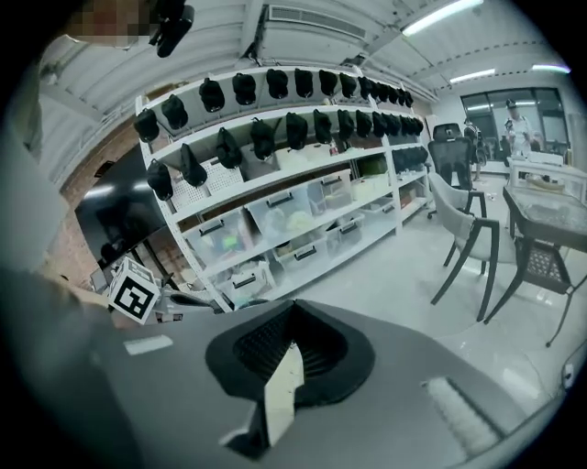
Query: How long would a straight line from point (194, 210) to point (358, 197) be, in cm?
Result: 124.7 cm
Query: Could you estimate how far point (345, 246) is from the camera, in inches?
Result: 48.7 in
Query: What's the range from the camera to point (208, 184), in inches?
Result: 29.3 in
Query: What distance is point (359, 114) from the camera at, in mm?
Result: 901 mm
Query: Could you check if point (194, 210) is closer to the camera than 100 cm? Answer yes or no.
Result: Yes
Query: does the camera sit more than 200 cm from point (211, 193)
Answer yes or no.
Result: No
